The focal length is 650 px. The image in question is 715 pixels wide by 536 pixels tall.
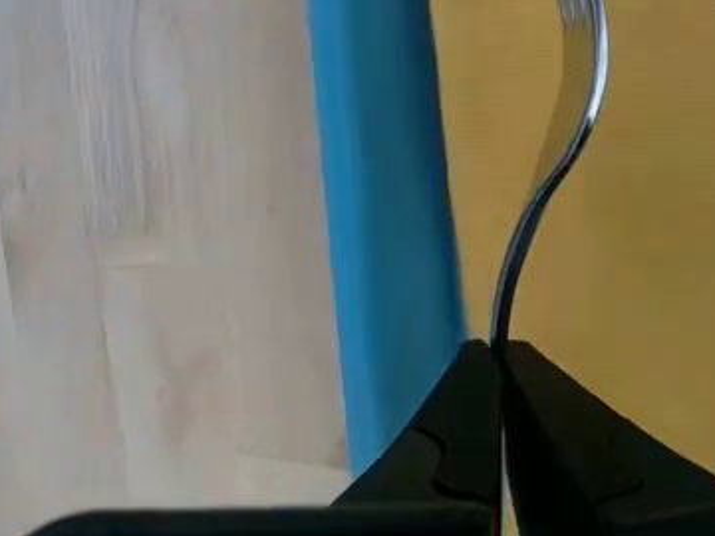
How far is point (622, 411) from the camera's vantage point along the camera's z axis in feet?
0.434

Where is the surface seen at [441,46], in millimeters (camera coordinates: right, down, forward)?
(18, -46, 133)

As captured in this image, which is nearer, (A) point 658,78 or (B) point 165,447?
(A) point 658,78

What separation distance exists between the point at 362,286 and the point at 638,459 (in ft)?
0.269

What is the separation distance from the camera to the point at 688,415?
125mm

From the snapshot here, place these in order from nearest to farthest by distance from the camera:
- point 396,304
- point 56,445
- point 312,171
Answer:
point 396,304 → point 312,171 → point 56,445

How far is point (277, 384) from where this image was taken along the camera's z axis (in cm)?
18.8

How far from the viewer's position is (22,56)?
22.1cm

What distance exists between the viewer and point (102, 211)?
21.4 centimetres

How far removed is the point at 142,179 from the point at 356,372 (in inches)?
3.96

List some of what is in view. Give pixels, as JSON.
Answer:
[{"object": "silver fork", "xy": [572, 66]}]

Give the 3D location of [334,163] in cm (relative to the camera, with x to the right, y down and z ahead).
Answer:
(-0.4, -2.2, 13.8)

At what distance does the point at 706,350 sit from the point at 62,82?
0.659 feet

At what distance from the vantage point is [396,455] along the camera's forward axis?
68 mm

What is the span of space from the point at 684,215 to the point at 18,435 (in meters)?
0.250

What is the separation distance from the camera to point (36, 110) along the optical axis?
8.74 inches

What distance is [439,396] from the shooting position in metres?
0.084

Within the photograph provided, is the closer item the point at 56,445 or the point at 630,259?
the point at 630,259
